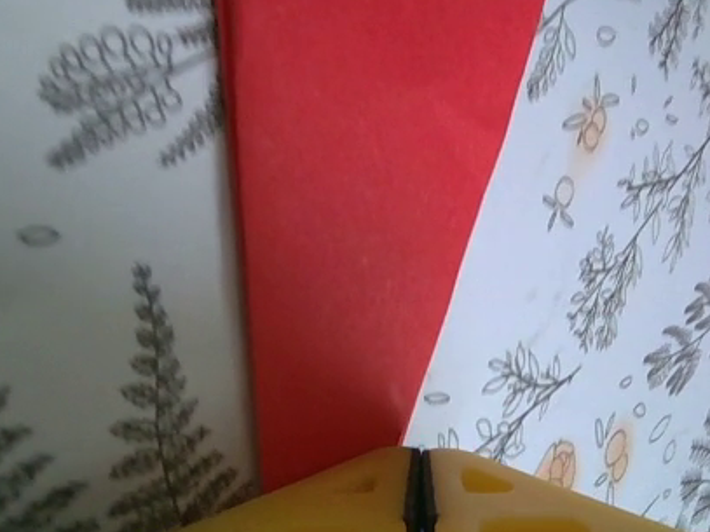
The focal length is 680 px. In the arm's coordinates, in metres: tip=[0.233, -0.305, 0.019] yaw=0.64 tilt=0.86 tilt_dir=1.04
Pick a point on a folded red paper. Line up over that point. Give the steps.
Folded red paper: pixel (368, 124)
Spot straight below the gripper: (391, 464)
Error right in the image ~ -0.005 m
Error up in the image ~ 0.049 m
Image right, in the arm's axes = (cos(yaw), sin(yaw)) = (cos(0.64), sin(0.64)) = (0.802, 0.597)
Image up, in the arm's axes = (-sin(yaw), cos(yaw)) = (-0.597, 0.802)
Move = error right * image right + error up * image up = -0.005 * (0.802, 0.597) + 0.049 * (-0.597, 0.802) = (-0.033, 0.036) m
Target = tip + move = (0.233, -0.305) + (-0.033, 0.036) = (0.200, -0.269) m
Distance to move = sqrt((-0.033)**2 + 0.036**2) = 0.049 m
Lined up before moving (within 0.02 m)? 0.049 >= 0.02, so no
